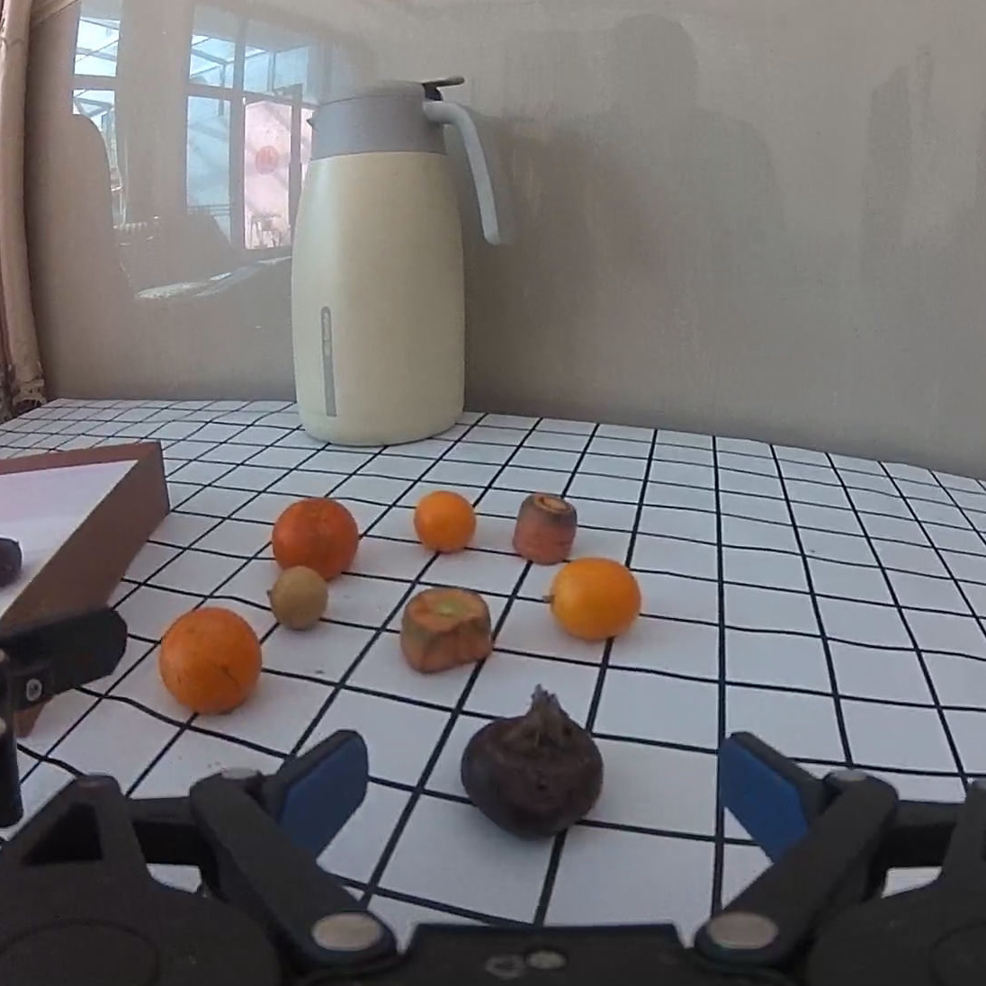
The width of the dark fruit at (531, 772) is 4 cm.
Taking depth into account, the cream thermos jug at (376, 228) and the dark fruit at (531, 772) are 38 cm apart.
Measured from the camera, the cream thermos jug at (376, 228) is 40 cm away.
